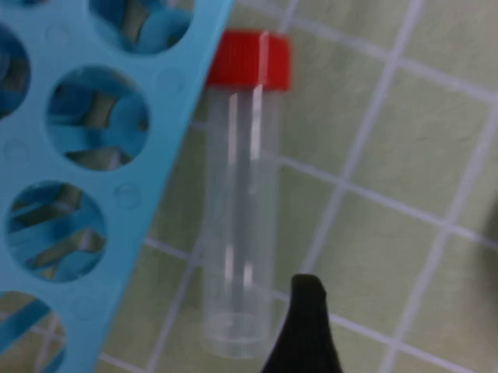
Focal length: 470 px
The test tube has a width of 2.6 centimetres.
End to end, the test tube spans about 11.4 centimetres.
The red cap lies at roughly 14.2 centimetres from the camera.
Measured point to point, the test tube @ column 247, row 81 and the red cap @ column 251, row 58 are 0.7 centimetres apart.
